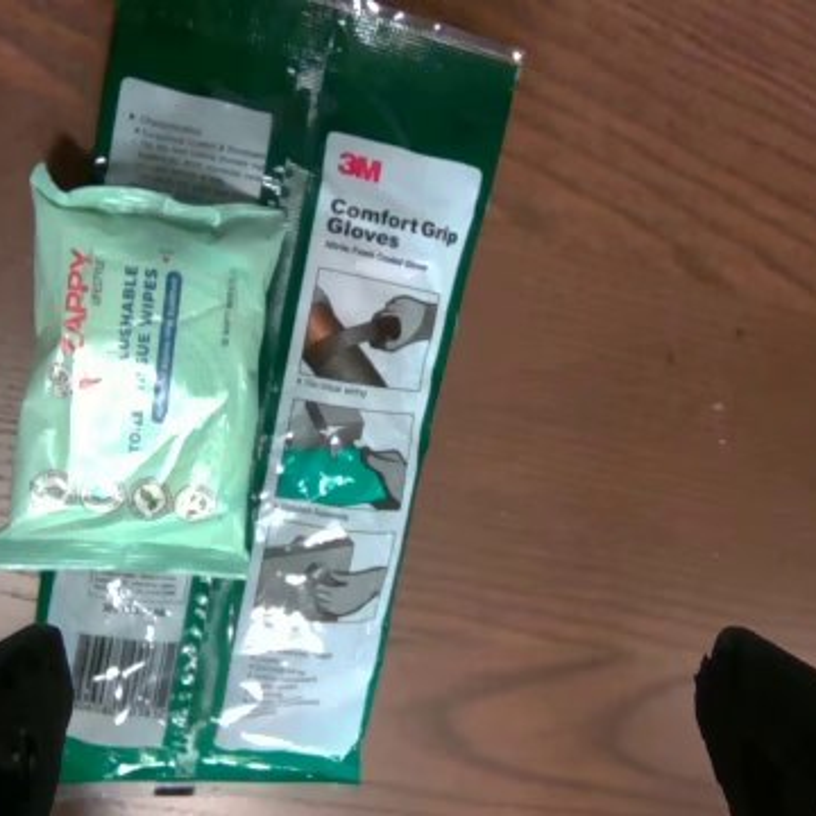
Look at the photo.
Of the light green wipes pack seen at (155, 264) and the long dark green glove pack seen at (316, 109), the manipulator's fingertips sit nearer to the light green wipes pack.
